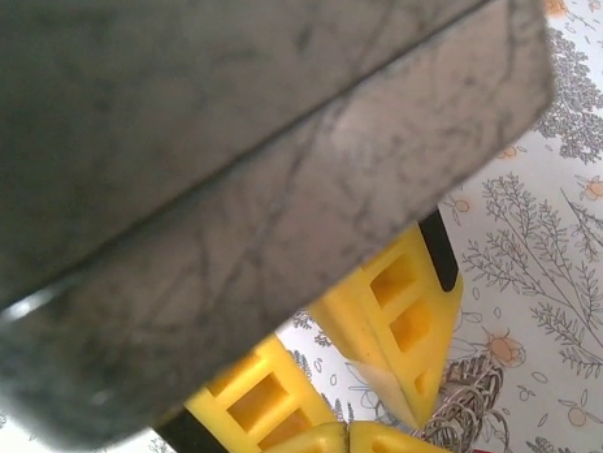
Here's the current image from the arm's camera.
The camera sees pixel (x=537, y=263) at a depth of 11 in.
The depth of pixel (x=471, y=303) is 11 in.
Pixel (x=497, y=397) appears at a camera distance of 10 in.
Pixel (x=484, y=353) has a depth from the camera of 10 in.
